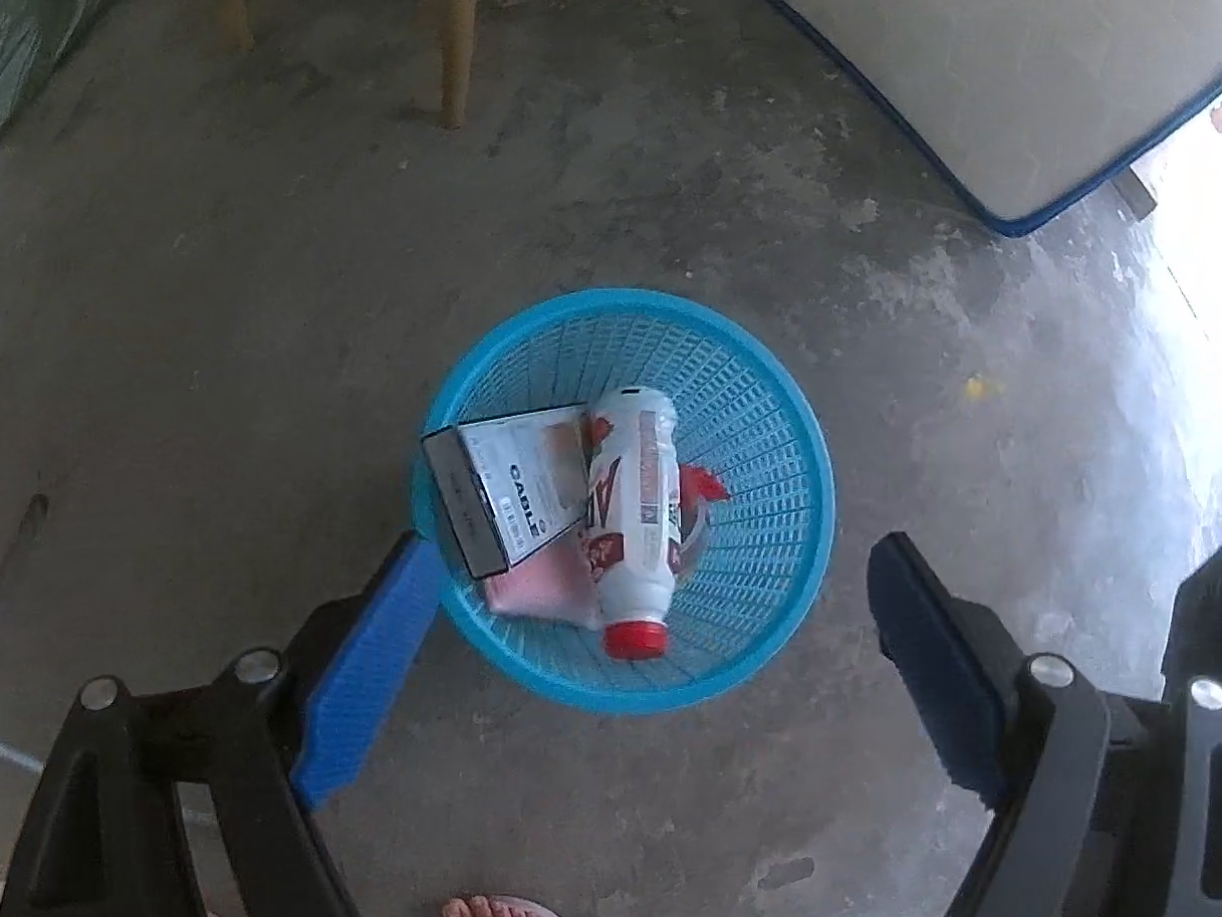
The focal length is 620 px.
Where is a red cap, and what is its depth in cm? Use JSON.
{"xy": [637, 639], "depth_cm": 35.8}
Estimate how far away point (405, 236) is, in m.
0.584
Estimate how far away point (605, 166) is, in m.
0.669
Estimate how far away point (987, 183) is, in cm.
78.4
